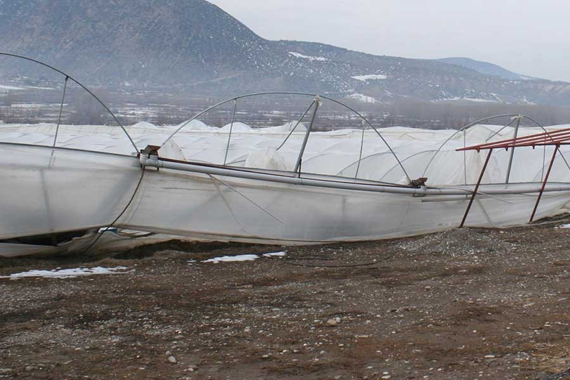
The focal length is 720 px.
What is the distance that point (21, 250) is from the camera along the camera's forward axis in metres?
11.4

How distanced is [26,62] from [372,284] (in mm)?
71612

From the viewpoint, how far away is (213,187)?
12.5 m

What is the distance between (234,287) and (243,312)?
58.5 inches

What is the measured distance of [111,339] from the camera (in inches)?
275

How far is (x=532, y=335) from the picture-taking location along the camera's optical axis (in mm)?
6781

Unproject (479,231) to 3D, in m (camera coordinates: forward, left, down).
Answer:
(13.75, -3.70, 0.79)

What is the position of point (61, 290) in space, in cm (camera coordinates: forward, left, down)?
(892, 276, 124)

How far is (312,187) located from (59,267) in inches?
186

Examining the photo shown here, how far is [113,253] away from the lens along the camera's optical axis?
12070 mm

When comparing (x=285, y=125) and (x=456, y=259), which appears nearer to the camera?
(x=456, y=259)

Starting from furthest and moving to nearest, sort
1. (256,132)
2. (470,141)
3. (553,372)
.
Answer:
(256,132) > (470,141) > (553,372)

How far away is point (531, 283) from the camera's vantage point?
9.36 meters

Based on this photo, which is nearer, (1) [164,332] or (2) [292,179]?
(1) [164,332]

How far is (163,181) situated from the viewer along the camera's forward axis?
12.0 metres

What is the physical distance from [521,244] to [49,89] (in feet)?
123

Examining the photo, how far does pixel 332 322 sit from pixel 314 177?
641 centimetres

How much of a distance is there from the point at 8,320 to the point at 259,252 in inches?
217

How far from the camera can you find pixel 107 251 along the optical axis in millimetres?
12156

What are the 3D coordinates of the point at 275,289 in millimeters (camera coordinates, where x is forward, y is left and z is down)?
(9328, 127, 1288)

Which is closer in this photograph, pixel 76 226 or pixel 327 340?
pixel 327 340

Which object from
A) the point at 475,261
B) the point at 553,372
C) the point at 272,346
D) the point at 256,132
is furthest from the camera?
the point at 256,132

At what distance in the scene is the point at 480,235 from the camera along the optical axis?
12.9 metres
